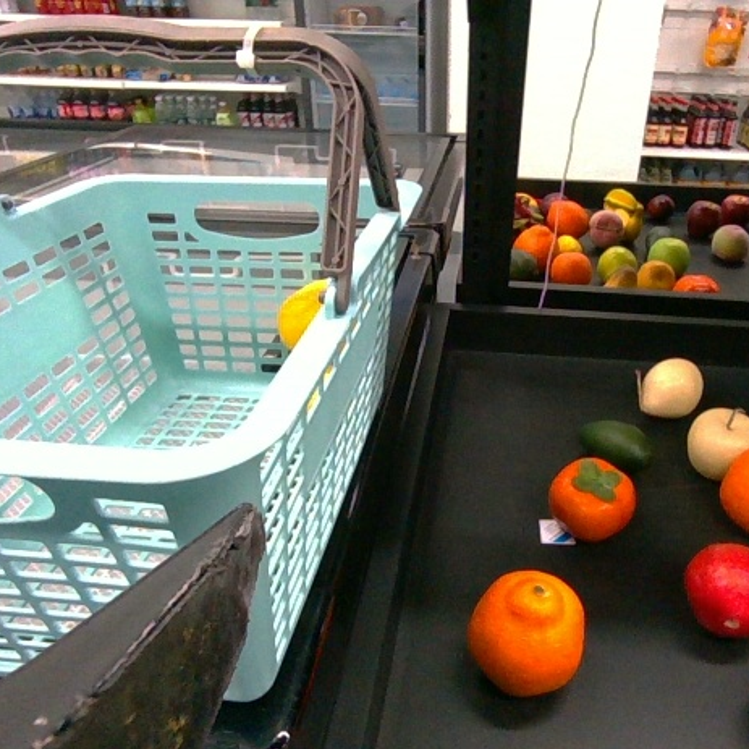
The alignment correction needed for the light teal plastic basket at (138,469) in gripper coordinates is 0.109 meters left and 0.050 meters down.
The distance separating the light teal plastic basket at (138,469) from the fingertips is 0.146 meters.
